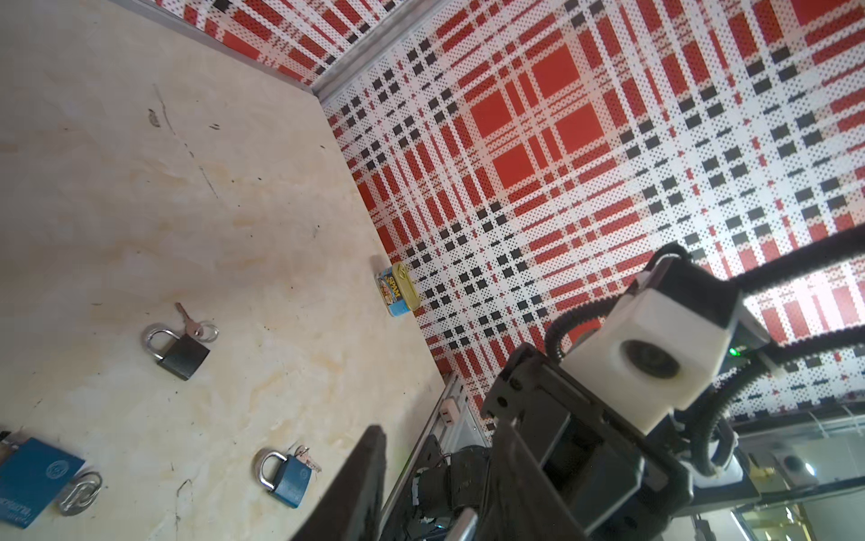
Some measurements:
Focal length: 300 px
> Seen from the camera, would moving rightward make the gripper's sideways miss of the blue padlock @ (x=289, y=483) worse?
yes
> If the photo were mistakenly rotated 180 degrees and then flipped top-to-bottom, which side of centre would the blue padlock @ (x=289, y=483) be on, right or left?
right
